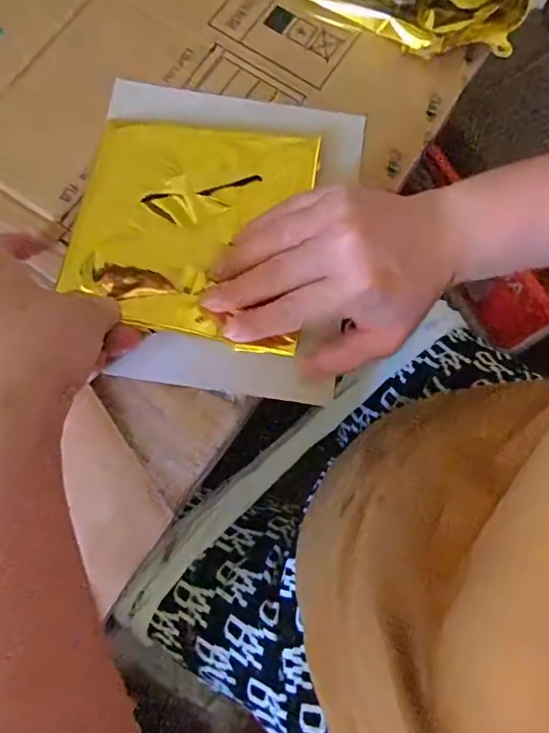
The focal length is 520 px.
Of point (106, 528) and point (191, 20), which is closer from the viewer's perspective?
point (106, 528)

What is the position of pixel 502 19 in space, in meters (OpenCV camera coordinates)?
(0.155, -0.236, 0.351)

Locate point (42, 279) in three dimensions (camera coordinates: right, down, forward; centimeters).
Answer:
(-13.5, -5.1, 30.1)

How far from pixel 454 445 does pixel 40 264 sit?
269mm

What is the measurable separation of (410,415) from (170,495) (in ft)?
0.588

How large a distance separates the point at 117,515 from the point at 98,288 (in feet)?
0.408

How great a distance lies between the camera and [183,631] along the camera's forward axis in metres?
0.452

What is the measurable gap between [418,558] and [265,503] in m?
0.262

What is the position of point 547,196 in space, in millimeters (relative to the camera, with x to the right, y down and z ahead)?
(152, -95, 287)

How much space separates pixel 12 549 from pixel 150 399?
12.9 centimetres

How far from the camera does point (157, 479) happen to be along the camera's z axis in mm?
285

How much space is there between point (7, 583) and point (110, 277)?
17.3 centimetres

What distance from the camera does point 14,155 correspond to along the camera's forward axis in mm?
327

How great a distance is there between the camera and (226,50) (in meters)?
0.346

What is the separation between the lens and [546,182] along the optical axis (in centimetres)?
29.0

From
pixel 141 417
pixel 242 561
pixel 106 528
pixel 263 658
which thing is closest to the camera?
pixel 106 528

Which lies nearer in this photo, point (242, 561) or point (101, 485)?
point (101, 485)

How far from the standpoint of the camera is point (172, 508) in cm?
27.8

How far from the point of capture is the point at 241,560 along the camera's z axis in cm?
46.2

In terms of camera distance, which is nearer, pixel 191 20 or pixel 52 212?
pixel 52 212

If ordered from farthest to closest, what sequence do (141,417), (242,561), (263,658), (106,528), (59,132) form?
(242,561) → (263,658) → (59,132) → (141,417) → (106,528)

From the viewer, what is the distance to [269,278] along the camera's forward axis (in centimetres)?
27.9

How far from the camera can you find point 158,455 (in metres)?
0.290
